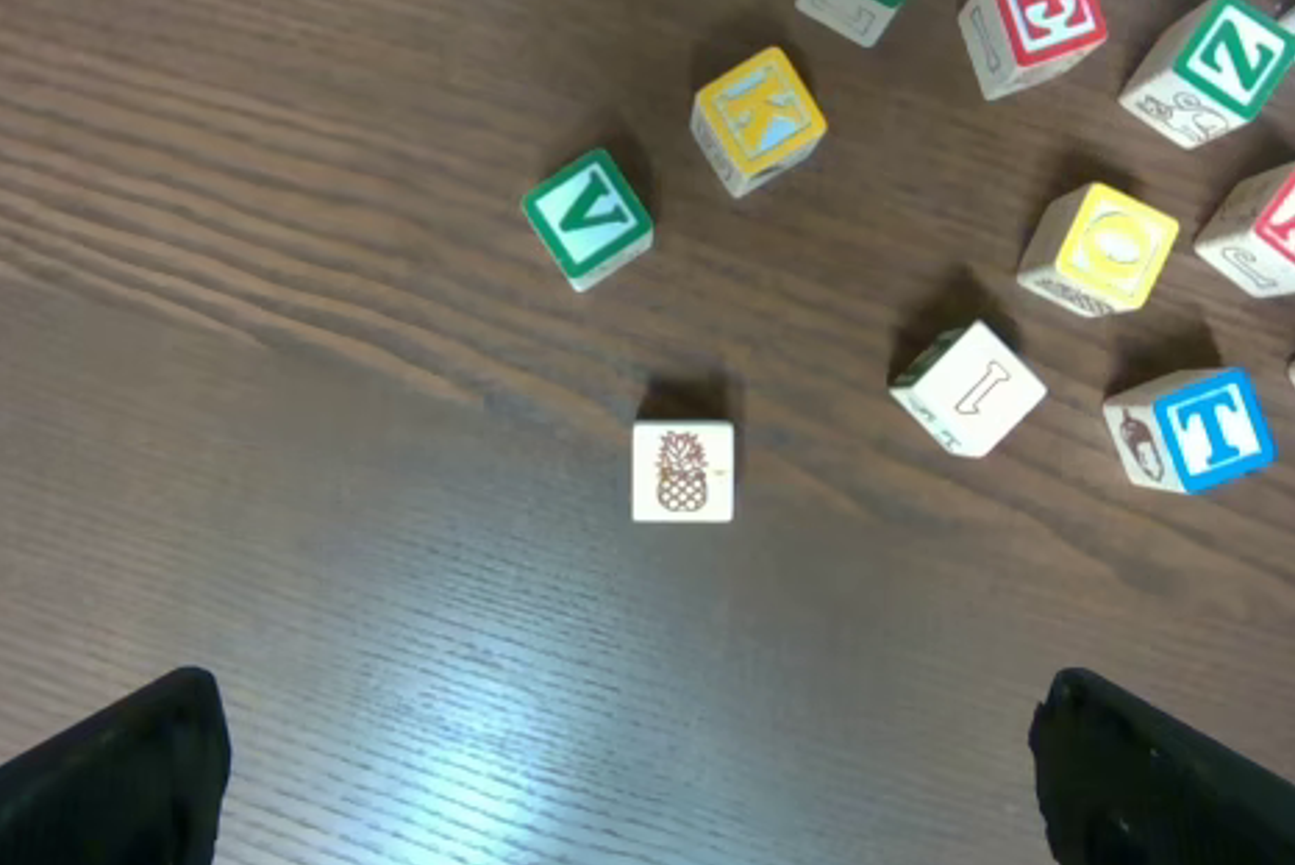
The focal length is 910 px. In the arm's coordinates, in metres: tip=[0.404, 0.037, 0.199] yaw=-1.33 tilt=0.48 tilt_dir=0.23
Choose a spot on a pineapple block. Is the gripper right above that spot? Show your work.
Pineapple block: at (682, 490)
Spot straight below the gripper: (616, 522)
Offset right in the picture ≈ 0.020 m
Offset up in the picture ≈ 0.013 m
Picture right, in the arm's axes = (cos(yaw), sin(yaw)) = (cos(-1.33), sin(-1.33)) = (0.238, -0.971)
Picture up, in the arm's axes = (-sin(yaw), cos(yaw)) = (0.971, 0.238)
Move = offset right × picture right + offset up × picture up = 0.020 × (0.238, -0.971) + 0.013 × (0.971, 0.238) = (0.017, -0.016) m
Target = tip + move = (0.404, 0.037) + (0.017, -0.016) = (0.421, 0.021) m
Distance to move = √(0.017² + (-0.016)²) = 0.023 m
Lined up (within 0.02 m)? 0.023 ≥ 0.02, so no
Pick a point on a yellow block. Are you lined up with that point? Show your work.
Yellow block: at (1121, 235)
Spot straight below the gripper: (616, 522)
Offset right in the picture ≈ 0.150 m
Offset up in the picture ≈ 0.091 m
Picture right, in the arm's axes = (cos(yaw), sin(yaw)) = (cos(-1.33), sin(-1.33)) = (0.238, -0.971)
Picture up, in the arm's axes = (-sin(yaw), cos(yaw)) = (0.971, 0.238)
Move = offset right × picture right + offset up × picture up = 0.150 × (0.238, -0.971) + 0.091 × (0.971, 0.238) = (0.124, -0.124) m
Target = tip + move = (0.404, 0.037) + (0.124, -0.124) = (0.528, -0.087) m
Distance to move = √(0.124² + (-0.124)²) = 0.175 m
Lined up (within 0.02 m)? 0.175 ≥ 0.02, so no
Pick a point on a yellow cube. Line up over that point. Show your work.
Yellow cube: at (757, 115)
Spot straight below the gripper: (616, 522)
Offset right in the picture ≈ 0.041 m
Offset up in the picture ≈ 0.125 m
Picture right, in the arm's axes = (cos(yaw), sin(yaw)) = (cos(-1.33), sin(-1.33)) = (0.238, -0.971)
Picture up, in the arm's axes = (-sin(yaw), cos(yaw)) = (0.971, 0.238)
Move = offset right × picture right + offset up × picture up = 0.041 × (0.238, -0.971) + 0.125 × (0.971, 0.238) = (0.131, -0.010) m
Target = tip + move = (0.404, 0.037) + (0.131, -0.010) = (0.535, 0.027) m
Distance to move = √(0.131² + (-0.010)²) = 0.131 m
Already lined up (within 0.02 m)? 0.131 ≥ 0.02, so no
